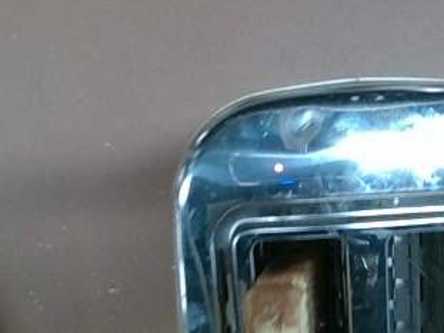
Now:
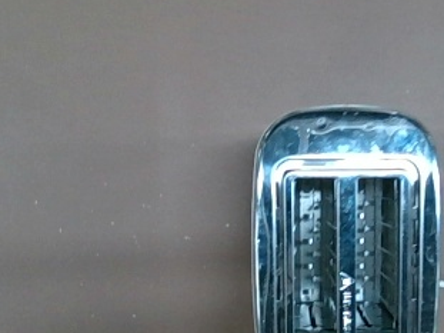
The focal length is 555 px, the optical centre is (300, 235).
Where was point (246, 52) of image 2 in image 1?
out of view
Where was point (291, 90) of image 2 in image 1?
[262, 43]
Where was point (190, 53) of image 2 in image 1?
out of view
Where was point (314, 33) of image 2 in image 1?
out of view
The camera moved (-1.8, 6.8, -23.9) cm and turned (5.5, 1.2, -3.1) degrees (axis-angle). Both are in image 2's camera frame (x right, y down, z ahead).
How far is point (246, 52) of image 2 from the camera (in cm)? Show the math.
Same point in image 1: out of view, so can't triangulate
Estimated depth ≈ 61.4 cm
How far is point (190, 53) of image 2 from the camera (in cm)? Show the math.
Same point in image 1: out of view, so can't triangulate
Estimated depth ≈ 61.3 cm
